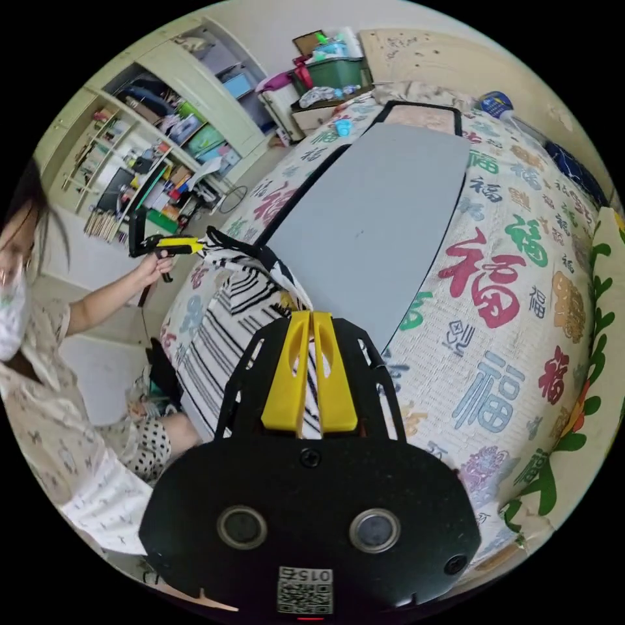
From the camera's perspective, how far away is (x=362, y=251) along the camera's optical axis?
0.510 metres

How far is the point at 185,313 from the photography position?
843 mm

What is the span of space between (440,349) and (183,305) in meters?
1.148

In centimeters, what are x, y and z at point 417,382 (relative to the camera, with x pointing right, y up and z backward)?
(24.9, -14.9, -38.3)

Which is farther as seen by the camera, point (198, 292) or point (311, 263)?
point (198, 292)

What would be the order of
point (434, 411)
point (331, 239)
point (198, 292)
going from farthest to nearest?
point (198, 292) → point (331, 239) → point (434, 411)

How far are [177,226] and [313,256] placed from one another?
336.7cm

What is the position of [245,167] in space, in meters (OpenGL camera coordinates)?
(-1.086, 2.432, -2.246)

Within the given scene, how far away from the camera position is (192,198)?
7.766 ft

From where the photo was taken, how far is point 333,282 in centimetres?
52.3

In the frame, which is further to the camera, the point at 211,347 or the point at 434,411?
the point at 211,347

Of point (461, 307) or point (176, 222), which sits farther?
point (176, 222)

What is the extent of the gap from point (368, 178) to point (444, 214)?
1.081 feet

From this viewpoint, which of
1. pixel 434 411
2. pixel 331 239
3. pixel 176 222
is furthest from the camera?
pixel 176 222

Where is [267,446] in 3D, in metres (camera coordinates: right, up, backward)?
(-0.014, -0.039, -0.048)

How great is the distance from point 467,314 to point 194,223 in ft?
12.095

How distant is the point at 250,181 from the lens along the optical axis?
83.17 inches

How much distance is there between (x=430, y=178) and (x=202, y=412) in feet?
4.191

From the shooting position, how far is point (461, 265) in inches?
15.29

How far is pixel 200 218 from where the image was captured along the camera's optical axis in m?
2.533

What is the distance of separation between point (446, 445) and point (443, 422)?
0.213 ft

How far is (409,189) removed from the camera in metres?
0.497

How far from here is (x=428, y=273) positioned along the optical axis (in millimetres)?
429
